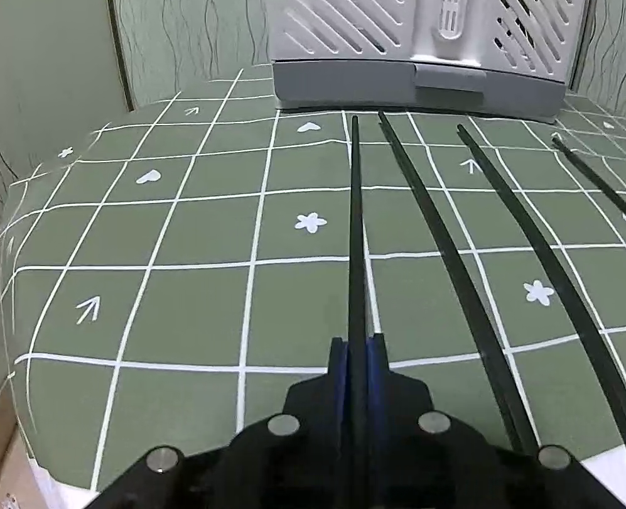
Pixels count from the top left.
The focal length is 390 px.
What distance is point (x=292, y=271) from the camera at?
Roughly 16.0 centimetres.
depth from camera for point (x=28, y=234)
Roughly 18.7 centimetres.
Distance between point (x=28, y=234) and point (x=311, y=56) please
Roughly 22.3 centimetres.
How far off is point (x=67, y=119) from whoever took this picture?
Roughly 60.2 centimetres.
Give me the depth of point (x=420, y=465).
Roughly 6.8 centimetres.
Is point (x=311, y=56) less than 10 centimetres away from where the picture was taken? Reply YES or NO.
NO.
